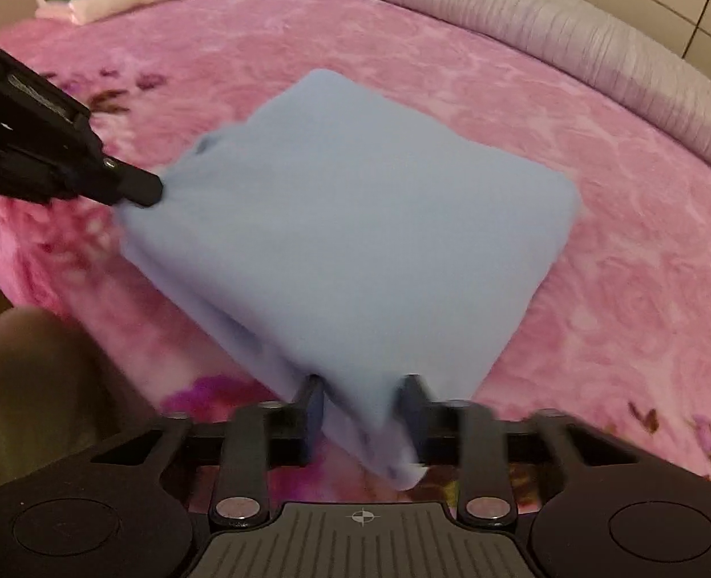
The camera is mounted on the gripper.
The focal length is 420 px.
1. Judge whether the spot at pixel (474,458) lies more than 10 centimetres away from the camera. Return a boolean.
false
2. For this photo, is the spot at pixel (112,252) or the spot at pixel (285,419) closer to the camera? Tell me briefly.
The spot at pixel (285,419) is nearer the lens.
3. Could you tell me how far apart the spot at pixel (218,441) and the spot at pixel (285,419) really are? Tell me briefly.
1.9 centimetres or so.
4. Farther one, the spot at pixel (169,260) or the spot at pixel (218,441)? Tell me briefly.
Looks like the spot at pixel (169,260).
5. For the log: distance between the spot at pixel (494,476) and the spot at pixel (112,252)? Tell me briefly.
Best guess: 23.2 centimetres.
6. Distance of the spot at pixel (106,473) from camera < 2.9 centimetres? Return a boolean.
false
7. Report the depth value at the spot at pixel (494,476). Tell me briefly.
6.7 centimetres from the camera.
